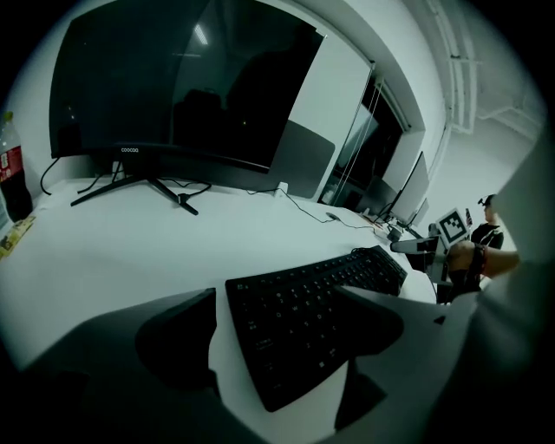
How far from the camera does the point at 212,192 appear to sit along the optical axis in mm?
350

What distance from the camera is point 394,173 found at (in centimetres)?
103.6

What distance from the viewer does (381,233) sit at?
0.57 metres

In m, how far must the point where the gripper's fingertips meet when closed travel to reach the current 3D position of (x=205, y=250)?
0.14

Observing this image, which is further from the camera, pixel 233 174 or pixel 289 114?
pixel 233 174

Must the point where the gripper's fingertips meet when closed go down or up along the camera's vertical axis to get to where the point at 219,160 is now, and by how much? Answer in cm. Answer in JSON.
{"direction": "up", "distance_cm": 18.6}

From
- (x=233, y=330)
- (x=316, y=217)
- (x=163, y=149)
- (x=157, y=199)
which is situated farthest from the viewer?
(x=316, y=217)

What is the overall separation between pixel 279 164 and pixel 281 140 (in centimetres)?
7.5

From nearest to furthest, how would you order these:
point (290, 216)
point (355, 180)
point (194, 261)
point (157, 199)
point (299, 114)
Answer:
point (194, 261) → point (157, 199) → point (290, 216) → point (299, 114) → point (355, 180)

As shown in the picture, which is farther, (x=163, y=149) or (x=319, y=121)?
(x=319, y=121)

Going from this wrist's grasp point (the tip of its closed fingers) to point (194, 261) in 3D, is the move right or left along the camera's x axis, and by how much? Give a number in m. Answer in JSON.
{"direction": "left", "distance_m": 0.121}

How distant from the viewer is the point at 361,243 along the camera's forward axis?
38.8 cm

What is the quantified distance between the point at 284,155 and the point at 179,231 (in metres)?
0.36

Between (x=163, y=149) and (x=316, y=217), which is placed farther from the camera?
(x=316, y=217)

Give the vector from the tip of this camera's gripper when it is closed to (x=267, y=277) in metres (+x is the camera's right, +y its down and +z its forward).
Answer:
(-0.019, 0.011, 0.039)

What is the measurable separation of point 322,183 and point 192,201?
0.74 metres

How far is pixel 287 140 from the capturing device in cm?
36.9

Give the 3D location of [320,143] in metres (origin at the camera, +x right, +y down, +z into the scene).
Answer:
(0.152, -0.279, 0.405)

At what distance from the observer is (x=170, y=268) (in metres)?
0.14

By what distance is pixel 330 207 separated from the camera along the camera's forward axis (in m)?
0.61

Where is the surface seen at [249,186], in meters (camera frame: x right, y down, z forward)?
(-0.093, -0.123, 0.430)

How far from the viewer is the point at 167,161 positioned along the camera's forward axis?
0.29m

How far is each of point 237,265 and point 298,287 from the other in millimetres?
91

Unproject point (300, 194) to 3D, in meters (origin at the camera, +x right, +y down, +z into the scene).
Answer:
(0.095, -0.114, 0.515)

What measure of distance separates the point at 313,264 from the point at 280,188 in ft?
1.08

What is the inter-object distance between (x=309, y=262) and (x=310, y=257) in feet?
0.05

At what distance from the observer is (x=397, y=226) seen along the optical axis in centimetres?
92.3
